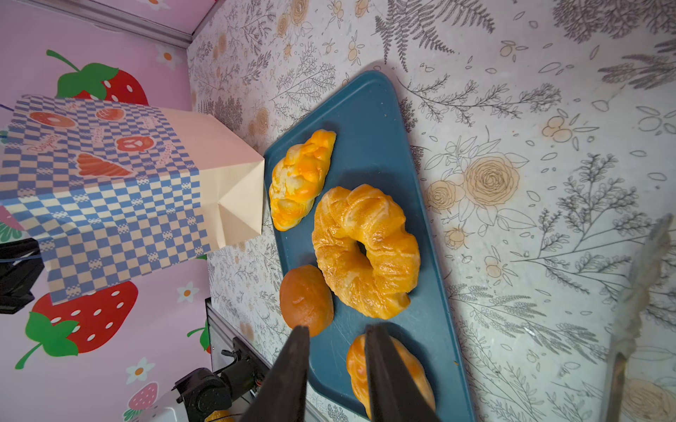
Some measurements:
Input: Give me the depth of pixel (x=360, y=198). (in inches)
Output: 9.6 inches.
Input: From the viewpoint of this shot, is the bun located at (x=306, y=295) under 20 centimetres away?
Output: No.
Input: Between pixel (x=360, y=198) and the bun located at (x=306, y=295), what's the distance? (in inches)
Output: 6.0 inches.
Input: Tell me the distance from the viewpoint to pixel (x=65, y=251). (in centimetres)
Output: 26.7 centimetres.
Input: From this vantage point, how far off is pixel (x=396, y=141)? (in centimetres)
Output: 25.1 centimetres.
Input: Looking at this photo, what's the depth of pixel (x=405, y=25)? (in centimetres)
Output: 23.7 centimetres.
